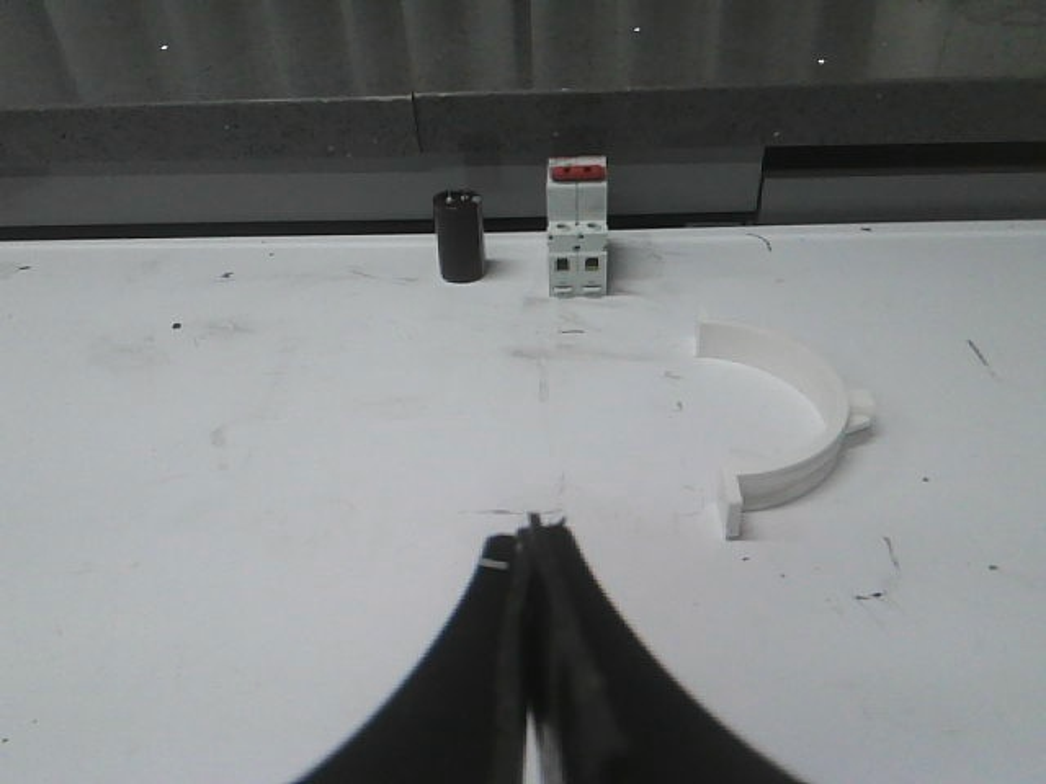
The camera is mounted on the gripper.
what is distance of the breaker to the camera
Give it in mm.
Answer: 464 mm
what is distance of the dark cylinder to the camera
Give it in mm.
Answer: 487 mm
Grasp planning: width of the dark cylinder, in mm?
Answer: 28 mm
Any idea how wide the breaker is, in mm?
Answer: 34 mm
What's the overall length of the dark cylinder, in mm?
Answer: 55 mm
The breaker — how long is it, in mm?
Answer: 80 mm
